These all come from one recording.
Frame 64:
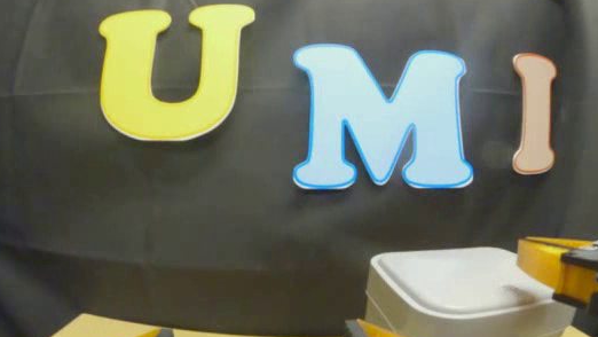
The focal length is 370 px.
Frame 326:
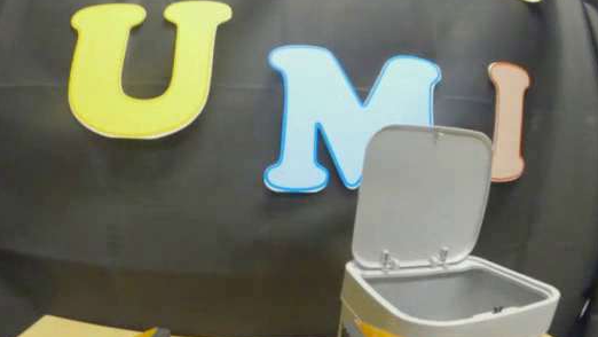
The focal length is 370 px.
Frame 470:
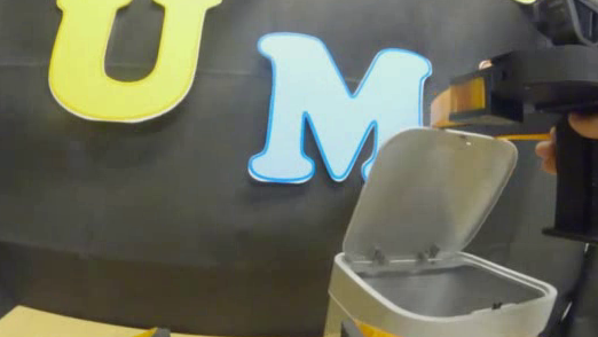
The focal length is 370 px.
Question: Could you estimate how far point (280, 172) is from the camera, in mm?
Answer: 632 mm.

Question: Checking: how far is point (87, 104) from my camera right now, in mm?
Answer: 560 mm.

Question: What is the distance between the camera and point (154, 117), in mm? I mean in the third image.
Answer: 589 mm.

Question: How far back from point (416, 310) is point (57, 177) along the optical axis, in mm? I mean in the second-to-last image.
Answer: 152 mm.

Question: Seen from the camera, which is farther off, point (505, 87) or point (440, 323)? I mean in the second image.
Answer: Point (505, 87).

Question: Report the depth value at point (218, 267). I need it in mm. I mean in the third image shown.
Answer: 619 mm.

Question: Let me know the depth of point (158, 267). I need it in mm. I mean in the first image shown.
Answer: 672 mm.

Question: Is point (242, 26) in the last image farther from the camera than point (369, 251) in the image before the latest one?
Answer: Yes.

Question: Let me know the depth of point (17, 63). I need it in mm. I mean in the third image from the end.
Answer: 630 mm.

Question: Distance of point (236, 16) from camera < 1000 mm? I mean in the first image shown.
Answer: Yes.

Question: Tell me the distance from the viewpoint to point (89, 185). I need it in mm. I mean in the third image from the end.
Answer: 654 mm.

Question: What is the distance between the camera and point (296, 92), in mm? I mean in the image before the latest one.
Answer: 663 mm.

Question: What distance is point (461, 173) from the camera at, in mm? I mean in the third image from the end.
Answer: 678 mm.

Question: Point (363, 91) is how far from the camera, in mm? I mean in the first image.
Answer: 666 mm.

